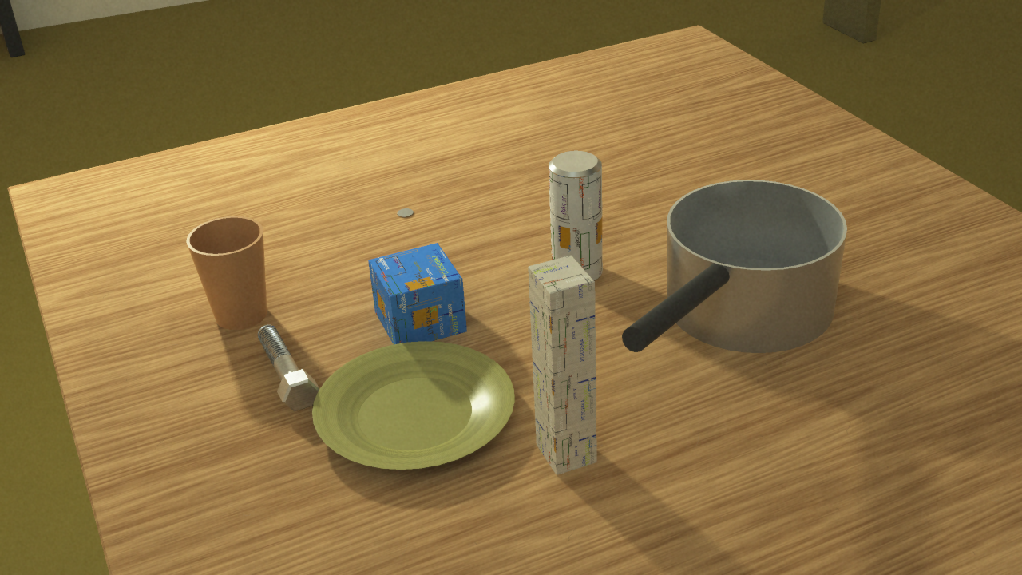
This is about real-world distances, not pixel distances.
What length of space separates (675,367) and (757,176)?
1.274 feet

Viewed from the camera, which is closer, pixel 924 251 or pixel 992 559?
pixel 992 559

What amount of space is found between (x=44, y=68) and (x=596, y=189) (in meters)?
3.265

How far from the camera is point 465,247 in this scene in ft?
4.384

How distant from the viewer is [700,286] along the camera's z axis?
42.04 inches

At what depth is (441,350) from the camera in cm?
115.4

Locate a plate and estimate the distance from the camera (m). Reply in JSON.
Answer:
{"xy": [413, 405], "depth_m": 1.105}

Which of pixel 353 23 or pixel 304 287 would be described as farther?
pixel 353 23

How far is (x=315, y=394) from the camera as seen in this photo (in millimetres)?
1111

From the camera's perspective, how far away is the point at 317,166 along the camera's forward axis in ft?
4.968

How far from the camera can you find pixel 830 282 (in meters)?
1.140

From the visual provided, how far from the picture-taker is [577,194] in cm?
119.8

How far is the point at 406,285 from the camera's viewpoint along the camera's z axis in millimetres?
1161

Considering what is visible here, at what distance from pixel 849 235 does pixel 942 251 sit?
0.317ft

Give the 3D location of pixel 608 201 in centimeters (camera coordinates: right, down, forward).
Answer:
(11.2, -9.9, 140.7)

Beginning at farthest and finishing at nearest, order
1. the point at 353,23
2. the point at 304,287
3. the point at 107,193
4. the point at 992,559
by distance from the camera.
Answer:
1. the point at 353,23
2. the point at 107,193
3. the point at 304,287
4. the point at 992,559

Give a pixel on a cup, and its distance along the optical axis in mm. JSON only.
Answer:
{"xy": [232, 271], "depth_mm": 1178}

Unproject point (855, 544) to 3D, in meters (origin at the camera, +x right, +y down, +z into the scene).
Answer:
(0.267, 0.199, 0.943)

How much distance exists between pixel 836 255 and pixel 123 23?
368.2 centimetres
